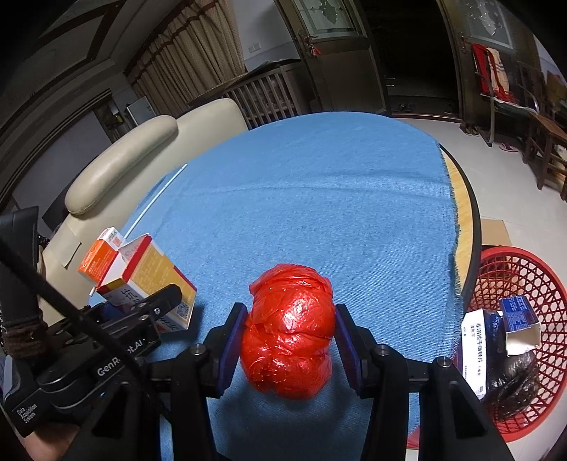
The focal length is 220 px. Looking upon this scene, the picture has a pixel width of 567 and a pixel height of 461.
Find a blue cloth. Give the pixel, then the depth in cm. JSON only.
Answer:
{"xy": [319, 199], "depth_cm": 27.6}

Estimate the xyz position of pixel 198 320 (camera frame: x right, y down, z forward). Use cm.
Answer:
(-9.4, 7.6, 21.1)

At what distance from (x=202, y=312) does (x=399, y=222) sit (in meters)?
0.229

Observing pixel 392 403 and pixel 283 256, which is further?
pixel 283 256

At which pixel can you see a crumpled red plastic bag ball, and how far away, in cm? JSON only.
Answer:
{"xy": [289, 330], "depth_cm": 9.6}

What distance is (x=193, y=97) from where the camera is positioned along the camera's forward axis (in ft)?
8.382

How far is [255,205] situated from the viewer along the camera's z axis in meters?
0.319

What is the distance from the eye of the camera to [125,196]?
1.904 ft

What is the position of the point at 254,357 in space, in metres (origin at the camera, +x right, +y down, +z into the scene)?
(-0.015, 0.049, 0.090)

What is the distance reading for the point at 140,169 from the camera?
60.1 cm

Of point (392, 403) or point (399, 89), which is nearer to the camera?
point (392, 403)

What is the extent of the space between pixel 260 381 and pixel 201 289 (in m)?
0.180

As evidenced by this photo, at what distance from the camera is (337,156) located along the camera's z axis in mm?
342

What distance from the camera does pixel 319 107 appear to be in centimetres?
158.1

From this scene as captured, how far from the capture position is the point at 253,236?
27.0cm

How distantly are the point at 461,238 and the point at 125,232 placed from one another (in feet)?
2.377

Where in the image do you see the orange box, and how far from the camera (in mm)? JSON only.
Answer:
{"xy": [101, 257], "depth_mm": 342}

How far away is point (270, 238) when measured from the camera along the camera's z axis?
0.257 m

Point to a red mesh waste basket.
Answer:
(551,331)

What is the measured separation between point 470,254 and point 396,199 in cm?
11.0

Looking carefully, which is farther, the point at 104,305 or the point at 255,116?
the point at 255,116
